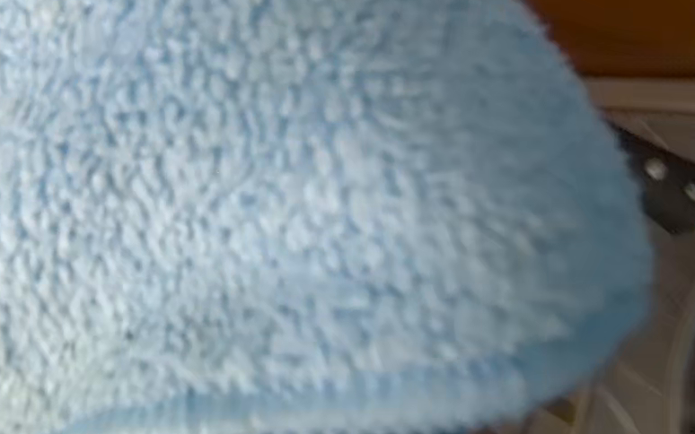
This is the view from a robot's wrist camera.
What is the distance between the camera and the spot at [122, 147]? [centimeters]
5.6 centimeters.
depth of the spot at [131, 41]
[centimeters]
5.5 centimeters.
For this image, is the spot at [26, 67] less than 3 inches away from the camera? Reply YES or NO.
YES.
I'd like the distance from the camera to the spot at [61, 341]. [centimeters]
5.9 centimeters.
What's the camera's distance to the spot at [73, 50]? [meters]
0.055 meters.
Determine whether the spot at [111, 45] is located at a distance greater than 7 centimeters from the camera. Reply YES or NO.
NO.
